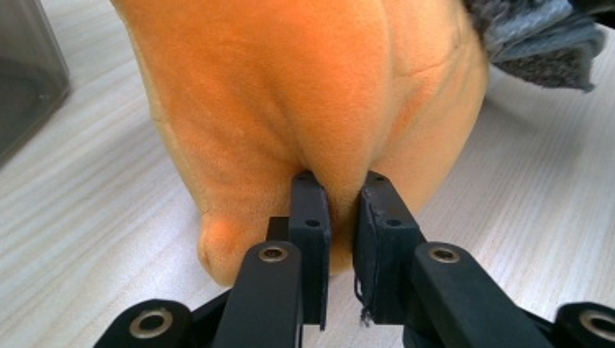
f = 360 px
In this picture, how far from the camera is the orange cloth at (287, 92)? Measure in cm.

10 cm

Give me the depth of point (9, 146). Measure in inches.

7 in

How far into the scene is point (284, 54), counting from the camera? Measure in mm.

93 mm

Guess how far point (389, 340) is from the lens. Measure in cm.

13 cm

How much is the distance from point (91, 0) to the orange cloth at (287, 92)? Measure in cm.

24 cm

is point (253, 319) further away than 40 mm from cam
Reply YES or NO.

YES

